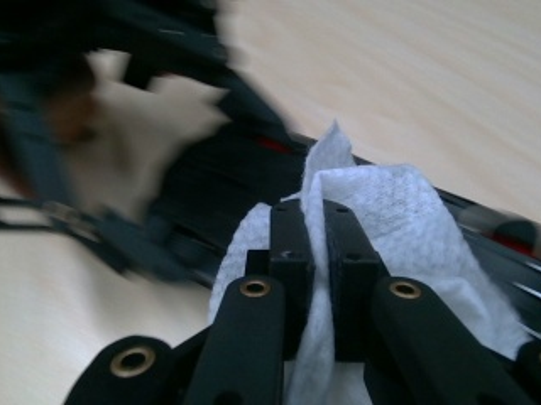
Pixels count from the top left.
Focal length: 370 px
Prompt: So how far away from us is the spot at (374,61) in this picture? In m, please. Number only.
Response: 0.236

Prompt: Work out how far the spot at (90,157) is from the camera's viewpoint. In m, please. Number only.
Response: 0.195

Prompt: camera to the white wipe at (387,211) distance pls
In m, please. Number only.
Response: 0.088

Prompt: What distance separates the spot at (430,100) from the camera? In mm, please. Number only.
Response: 210

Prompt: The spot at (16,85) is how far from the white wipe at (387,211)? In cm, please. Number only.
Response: 11.4

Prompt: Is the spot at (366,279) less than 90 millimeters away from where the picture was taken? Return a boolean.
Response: true

